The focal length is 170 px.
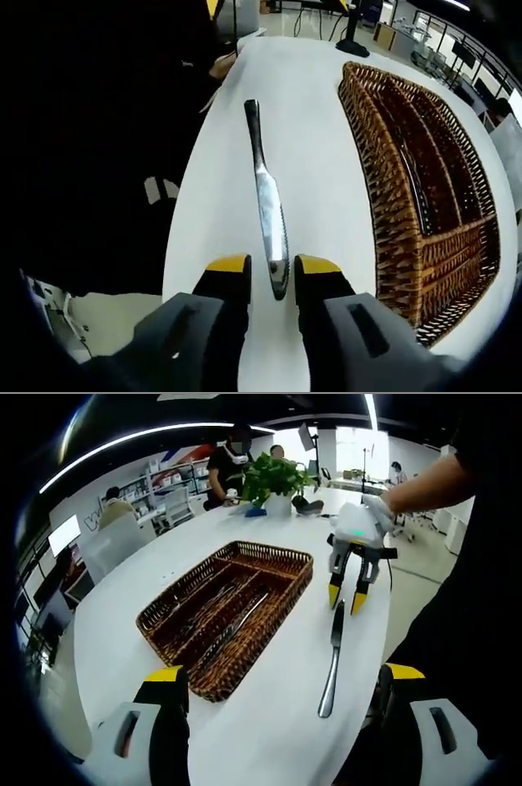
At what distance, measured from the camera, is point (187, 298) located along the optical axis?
0.200 feet

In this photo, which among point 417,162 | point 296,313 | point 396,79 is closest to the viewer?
point 296,313

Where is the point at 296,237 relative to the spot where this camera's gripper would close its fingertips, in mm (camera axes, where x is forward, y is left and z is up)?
(7, -9, 9)

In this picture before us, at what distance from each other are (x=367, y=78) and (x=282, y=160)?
0.689 ft

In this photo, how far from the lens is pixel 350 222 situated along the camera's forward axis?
5.47 inches

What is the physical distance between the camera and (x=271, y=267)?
0.122m

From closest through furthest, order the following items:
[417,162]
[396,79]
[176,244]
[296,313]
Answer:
[296,313]
[176,244]
[417,162]
[396,79]

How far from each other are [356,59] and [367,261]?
1.522 feet

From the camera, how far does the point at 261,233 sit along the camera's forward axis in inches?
5.38

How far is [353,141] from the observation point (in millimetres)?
183

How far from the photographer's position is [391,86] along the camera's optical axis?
191 millimetres

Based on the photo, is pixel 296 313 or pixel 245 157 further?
pixel 245 157

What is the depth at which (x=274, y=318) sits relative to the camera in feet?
0.337

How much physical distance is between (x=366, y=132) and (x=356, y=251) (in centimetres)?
12.1

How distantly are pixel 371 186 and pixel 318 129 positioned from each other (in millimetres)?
90

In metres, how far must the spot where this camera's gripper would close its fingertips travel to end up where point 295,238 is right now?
0.014

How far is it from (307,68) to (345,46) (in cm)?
22.5

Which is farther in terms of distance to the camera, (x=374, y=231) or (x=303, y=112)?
(x=303, y=112)

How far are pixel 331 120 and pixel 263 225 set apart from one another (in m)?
0.153

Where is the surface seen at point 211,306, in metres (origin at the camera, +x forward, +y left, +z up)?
(0.059, 0.026, -0.056)

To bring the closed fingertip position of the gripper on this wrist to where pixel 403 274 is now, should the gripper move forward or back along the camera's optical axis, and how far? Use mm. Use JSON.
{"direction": "back", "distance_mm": 45}

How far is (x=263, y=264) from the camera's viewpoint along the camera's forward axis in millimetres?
125

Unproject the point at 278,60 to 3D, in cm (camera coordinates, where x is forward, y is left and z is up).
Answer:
(29.1, -1.7, 25.0)

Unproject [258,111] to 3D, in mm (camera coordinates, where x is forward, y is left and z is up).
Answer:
(206, 14, 88)

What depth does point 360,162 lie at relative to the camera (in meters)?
0.169

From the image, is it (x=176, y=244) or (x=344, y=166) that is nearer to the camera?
(x=176, y=244)

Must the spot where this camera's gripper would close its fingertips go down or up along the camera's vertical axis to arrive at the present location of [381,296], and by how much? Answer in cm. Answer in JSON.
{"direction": "down", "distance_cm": 4.1}
